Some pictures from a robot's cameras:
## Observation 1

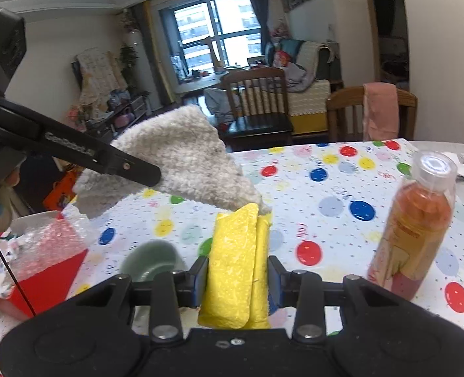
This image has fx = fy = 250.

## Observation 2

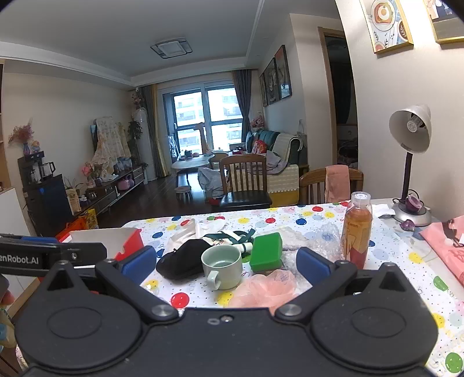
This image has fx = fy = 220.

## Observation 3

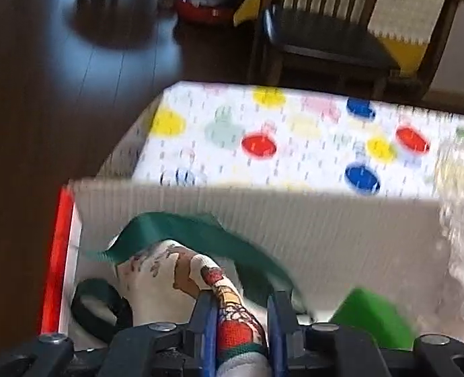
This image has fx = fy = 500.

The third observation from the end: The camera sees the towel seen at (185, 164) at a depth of 196 mm.
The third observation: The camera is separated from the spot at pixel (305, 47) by 1487 mm.
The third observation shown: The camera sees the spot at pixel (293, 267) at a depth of 315 mm.
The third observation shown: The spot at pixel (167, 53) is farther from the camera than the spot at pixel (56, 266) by 1959 mm.
